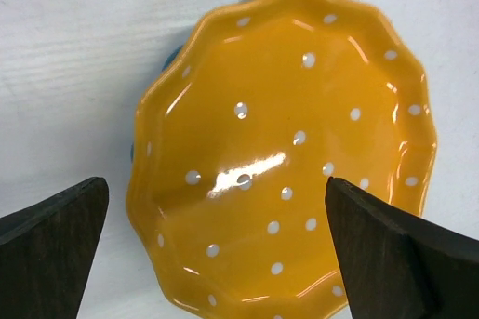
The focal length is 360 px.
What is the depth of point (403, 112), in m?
0.226
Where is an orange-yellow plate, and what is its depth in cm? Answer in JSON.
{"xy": [294, 87], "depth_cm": 20.0}
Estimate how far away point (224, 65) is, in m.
0.181
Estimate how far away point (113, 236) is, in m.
0.215
